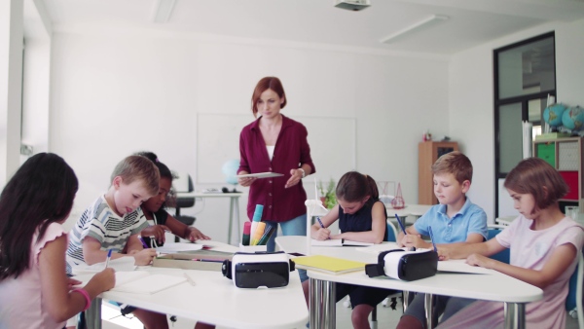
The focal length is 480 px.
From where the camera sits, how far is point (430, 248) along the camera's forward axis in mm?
1839

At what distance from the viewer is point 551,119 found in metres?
5.65

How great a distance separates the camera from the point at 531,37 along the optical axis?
6.41 m

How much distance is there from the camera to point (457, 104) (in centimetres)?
761

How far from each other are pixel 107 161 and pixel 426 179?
4.55m

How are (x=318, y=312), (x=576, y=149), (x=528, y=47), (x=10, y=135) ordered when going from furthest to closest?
(x=528, y=47), (x=576, y=149), (x=10, y=135), (x=318, y=312)

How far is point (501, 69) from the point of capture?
22.9ft

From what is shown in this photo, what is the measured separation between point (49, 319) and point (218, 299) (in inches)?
17.4

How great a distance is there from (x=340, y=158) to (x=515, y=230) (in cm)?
529

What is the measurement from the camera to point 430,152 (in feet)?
23.7

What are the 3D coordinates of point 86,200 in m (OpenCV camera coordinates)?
(-2.55, 0.44, 5.94)

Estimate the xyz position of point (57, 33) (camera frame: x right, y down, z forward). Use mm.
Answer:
(-2877, -1609, 5898)

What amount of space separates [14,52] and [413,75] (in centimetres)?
570

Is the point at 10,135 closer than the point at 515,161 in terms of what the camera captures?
Yes

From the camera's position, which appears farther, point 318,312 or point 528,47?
point 528,47

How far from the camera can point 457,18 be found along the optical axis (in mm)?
5852

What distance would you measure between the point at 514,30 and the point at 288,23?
3083 millimetres

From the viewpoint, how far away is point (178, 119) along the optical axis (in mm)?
6340

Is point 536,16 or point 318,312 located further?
point 536,16

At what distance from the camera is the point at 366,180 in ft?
7.72

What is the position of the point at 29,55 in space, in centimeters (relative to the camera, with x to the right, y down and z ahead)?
(-306, -127, 560)

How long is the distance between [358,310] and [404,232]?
38 centimetres

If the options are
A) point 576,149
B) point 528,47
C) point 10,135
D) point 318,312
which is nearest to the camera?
point 318,312
